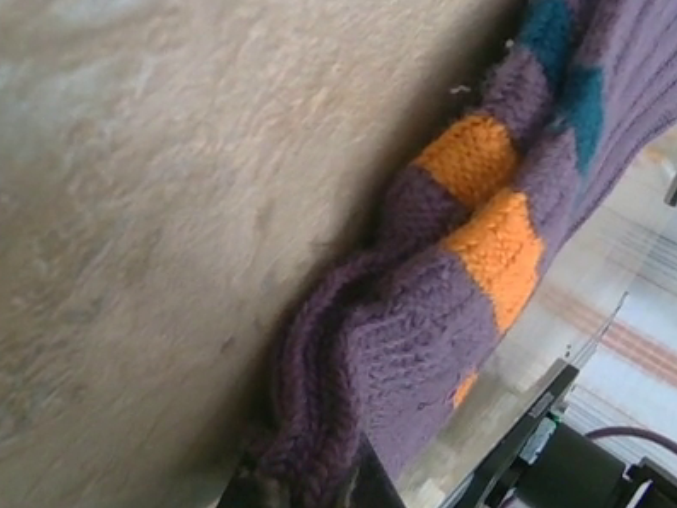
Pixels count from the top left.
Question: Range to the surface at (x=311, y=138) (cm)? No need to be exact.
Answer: 7 cm.

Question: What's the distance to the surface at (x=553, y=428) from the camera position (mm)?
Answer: 462 mm.

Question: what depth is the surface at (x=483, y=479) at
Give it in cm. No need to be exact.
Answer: 41 cm.

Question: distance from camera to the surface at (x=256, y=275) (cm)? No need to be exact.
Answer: 7 cm.

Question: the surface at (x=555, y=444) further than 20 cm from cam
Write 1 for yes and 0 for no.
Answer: 1

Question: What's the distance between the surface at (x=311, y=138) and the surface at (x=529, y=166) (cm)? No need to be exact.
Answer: 3 cm.

